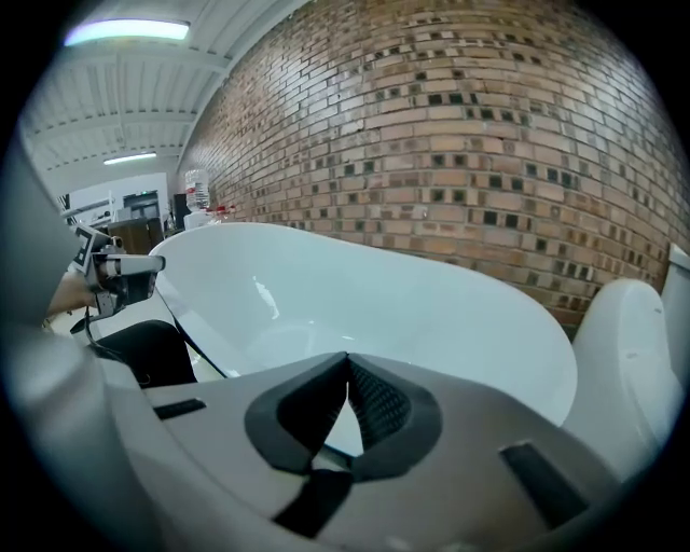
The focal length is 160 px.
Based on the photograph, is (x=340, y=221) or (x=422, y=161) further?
(x=340, y=221)

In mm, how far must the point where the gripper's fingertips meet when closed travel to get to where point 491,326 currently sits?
472

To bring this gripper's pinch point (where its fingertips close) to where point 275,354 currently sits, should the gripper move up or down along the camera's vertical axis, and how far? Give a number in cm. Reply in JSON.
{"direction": "down", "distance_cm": 31.6}

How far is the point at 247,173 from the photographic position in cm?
100.1

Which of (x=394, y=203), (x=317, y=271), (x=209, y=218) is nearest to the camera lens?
(x=394, y=203)

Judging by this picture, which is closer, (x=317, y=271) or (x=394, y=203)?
(x=394, y=203)

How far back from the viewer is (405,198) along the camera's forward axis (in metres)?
0.55

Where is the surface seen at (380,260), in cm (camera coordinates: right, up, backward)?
(13.4, 4.9, -61.7)

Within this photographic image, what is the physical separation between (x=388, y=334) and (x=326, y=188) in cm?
70.8

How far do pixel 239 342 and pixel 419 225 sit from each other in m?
0.95

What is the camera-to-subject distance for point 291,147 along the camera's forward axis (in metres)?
0.73

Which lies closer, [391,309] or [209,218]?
[391,309]

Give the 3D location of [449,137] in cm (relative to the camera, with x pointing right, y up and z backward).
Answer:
(34.8, 45.6, -39.3)

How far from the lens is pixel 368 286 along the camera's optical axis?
0.66m

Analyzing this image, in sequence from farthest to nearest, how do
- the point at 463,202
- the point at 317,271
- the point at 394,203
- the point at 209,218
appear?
the point at 209,218 > the point at 317,271 > the point at 394,203 > the point at 463,202

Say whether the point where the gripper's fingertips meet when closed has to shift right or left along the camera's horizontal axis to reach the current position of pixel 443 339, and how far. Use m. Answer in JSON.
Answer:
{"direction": "right", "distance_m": 0.340}

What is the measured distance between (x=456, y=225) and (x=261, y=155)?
1189mm

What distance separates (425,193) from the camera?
0.51 m

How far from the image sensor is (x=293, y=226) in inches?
35.48

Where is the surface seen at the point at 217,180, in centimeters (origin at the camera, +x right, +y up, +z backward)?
(-137.7, 99.4, -133.4)

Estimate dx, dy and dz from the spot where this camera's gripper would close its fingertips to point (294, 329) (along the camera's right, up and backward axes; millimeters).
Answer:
(-250, -234, -673)

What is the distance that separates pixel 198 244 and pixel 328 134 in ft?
2.61

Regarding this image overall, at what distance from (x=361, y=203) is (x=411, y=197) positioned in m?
0.20

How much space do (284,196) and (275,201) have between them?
9.2 cm

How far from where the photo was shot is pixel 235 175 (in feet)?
3.62

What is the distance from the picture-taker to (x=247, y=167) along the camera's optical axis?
98.3 centimetres

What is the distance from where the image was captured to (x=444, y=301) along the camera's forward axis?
0.49m
